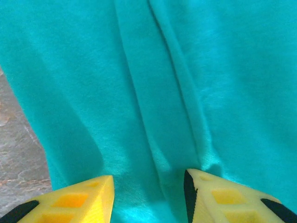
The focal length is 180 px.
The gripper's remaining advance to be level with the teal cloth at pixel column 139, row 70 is 15 millimetres.
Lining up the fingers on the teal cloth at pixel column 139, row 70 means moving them 5 millimetres to the left and 53 millimetres up.
